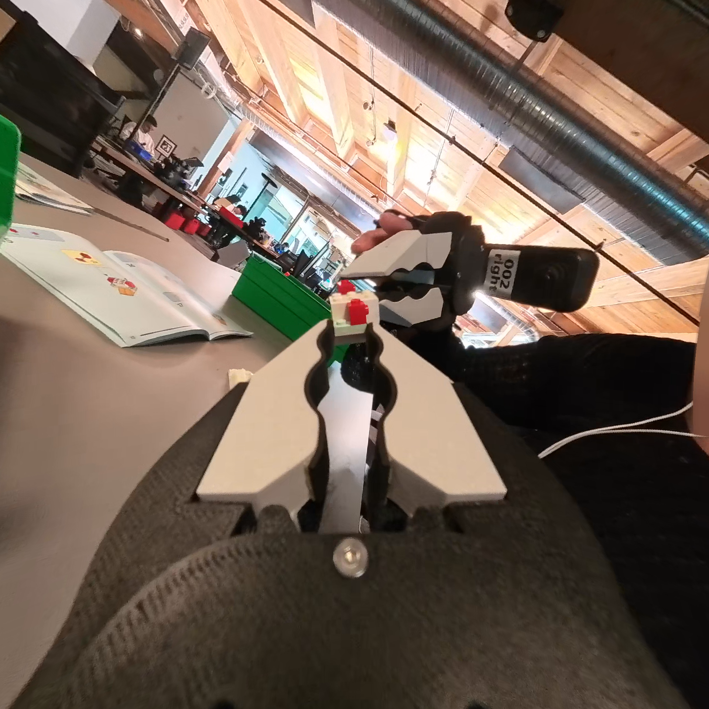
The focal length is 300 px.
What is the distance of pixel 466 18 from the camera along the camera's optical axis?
8.494 feet

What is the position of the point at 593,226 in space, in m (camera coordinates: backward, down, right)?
(-3.554, -1.529, 2.857)

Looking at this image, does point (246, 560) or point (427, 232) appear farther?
point (427, 232)

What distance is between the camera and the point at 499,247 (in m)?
0.25

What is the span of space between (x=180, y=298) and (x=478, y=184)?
5111 mm

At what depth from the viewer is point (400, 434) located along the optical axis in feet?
0.26

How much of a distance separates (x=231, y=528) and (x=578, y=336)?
17.26 inches

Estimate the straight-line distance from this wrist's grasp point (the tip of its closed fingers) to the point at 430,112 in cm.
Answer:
489.6

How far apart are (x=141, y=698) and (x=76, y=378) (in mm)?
210

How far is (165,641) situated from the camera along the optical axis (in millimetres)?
41

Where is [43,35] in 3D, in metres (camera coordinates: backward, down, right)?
(-1.280, -1.372, -1.340)

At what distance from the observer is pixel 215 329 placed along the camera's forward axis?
38.6cm

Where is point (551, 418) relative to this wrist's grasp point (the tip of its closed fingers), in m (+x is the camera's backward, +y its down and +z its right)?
(-0.181, 0.086, 0.220)

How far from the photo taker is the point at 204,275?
62.7 centimetres

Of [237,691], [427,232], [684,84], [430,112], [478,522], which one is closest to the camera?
[237,691]

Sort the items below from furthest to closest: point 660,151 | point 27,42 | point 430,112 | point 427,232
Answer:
point 430,112, point 660,151, point 27,42, point 427,232

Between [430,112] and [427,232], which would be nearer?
[427,232]

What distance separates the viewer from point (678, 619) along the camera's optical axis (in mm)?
152

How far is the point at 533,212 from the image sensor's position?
4.15m

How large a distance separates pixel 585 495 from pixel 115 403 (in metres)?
0.33

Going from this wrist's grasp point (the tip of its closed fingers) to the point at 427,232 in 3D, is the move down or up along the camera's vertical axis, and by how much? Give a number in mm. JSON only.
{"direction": "up", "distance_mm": 67}

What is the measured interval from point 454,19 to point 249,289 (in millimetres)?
2660

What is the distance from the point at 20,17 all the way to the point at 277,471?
2.25m

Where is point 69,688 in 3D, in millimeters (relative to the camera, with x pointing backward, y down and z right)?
(-39, 44, -38)

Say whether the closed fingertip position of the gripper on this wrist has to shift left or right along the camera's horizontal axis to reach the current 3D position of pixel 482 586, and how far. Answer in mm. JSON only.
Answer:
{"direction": "right", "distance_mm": 20}

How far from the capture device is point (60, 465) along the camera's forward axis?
13.7cm

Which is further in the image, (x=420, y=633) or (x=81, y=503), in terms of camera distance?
(x=81, y=503)
